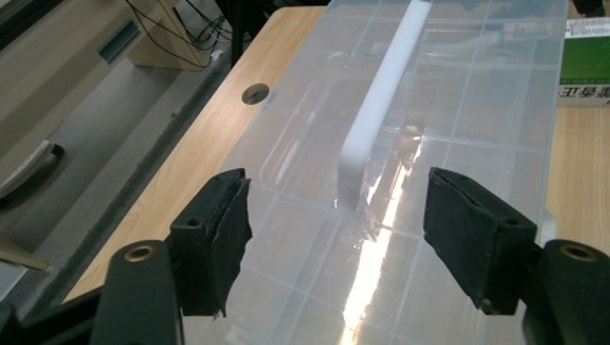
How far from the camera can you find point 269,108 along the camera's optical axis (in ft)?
0.75

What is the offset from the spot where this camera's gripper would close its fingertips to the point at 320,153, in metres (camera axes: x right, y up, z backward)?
(0.000, 0.014, -0.095)

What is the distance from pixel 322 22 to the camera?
0.883ft

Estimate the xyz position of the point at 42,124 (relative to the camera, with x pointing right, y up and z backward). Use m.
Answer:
(-0.954, 0.171, -1.121)

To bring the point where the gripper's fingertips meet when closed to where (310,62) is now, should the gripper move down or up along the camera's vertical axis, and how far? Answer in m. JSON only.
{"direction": "up", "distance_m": 0.088}

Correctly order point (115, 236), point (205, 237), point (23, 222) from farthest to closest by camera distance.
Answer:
point (23, 222), point (115, 236), point (205, 237)

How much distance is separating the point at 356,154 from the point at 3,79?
1.36 metres

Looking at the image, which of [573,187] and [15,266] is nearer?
[573,187]

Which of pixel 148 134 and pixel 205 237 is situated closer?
pixel 205 237

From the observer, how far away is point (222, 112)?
52.0 cm

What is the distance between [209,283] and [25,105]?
139.7 cm

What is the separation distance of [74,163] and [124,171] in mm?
357

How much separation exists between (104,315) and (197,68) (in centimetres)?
178.6

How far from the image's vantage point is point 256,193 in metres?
0.20

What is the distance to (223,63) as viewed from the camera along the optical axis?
64.70 inches

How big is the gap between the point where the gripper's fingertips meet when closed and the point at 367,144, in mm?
30

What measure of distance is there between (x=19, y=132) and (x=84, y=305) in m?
1.39

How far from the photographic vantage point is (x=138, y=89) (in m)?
1.74

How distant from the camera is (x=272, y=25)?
2.055 feet

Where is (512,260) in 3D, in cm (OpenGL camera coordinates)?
(4.6, -2.0, -6.9)

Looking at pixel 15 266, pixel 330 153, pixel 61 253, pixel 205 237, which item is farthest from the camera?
pixel 61 253

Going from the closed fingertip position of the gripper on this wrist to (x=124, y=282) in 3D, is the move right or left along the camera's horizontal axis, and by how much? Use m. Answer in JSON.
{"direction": "left", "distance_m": 0.044}

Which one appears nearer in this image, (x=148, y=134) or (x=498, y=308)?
(x=498, y=308)

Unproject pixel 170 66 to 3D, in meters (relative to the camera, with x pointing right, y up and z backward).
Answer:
(-0.760, 0.590, -1.746)

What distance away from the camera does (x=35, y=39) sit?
105.6 cm

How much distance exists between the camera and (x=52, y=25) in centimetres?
108.6
